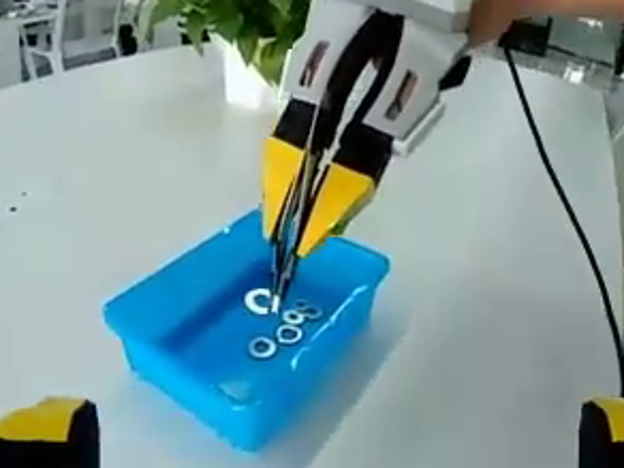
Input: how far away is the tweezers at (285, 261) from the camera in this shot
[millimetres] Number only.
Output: 221
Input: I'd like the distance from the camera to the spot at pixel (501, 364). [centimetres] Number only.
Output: 30.9
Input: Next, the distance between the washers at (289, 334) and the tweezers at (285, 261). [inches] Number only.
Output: 4.7
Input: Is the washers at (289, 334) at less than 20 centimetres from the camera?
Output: No
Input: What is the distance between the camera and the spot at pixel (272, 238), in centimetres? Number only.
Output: 21.5
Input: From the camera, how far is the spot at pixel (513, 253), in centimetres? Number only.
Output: 43.7
